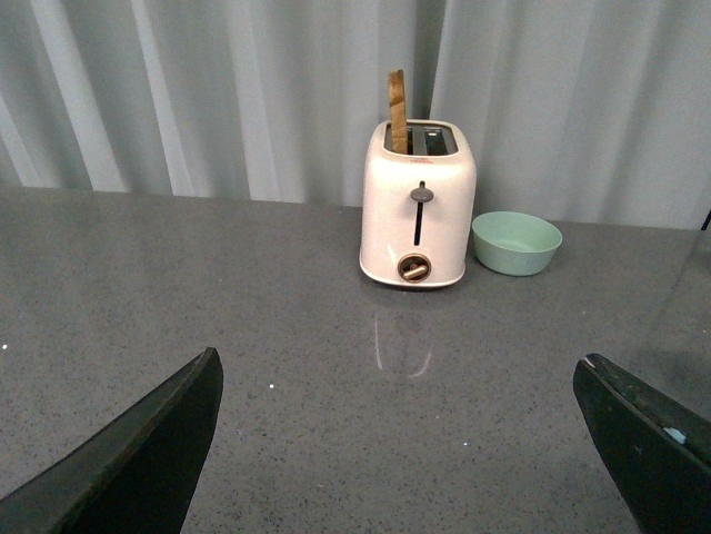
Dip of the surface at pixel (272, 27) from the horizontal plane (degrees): 87
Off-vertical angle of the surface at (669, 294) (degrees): 90
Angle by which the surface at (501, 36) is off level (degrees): 85
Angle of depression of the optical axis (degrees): 31
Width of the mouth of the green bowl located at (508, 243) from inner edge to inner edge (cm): 12
